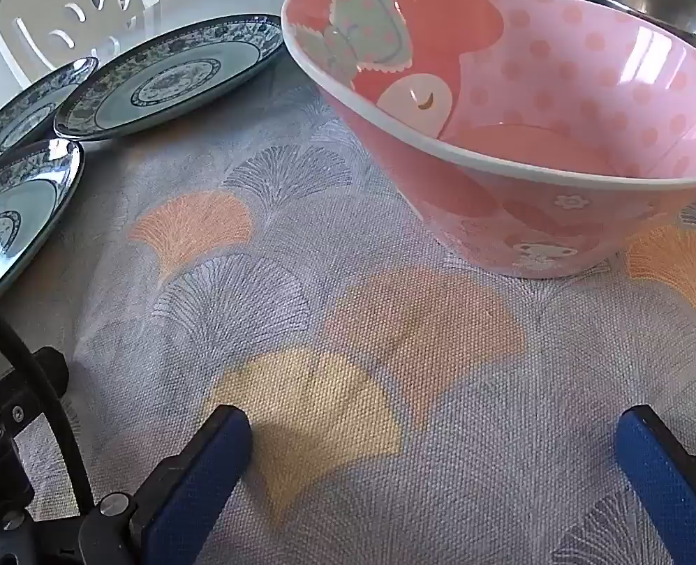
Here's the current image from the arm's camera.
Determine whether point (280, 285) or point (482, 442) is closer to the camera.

Closer: point (482, 442)

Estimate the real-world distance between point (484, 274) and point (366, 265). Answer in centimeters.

~3.3 centimetres

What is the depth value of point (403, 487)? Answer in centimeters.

Somewhere near 8.1 centimetres.

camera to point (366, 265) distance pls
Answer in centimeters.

The camera is 11.9 centimetres from point (366, 265).

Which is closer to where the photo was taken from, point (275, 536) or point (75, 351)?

I'd say point (275, 536).

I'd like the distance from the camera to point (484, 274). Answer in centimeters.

Looks like 11.1 centimetres.

